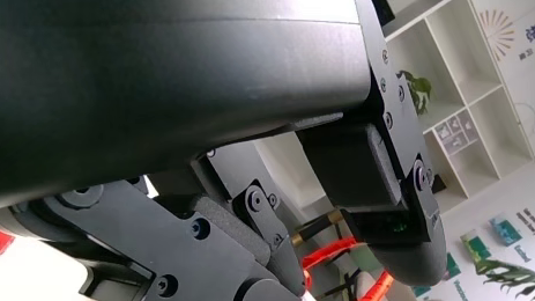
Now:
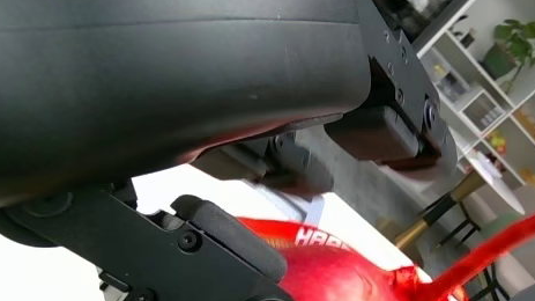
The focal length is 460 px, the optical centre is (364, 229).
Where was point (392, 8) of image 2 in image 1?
hidden
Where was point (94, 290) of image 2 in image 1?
hidden
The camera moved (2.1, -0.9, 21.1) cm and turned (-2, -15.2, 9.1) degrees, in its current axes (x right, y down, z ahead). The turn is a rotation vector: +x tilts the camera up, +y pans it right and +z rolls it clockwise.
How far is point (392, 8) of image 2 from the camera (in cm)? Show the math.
Match in image 1: hidden, so can't triangulate
Estimated depth: about 349.3 cm
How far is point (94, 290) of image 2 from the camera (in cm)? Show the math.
Match in image 1: hidden, so can't triangulate
Estimated depth: about 23.5 cm
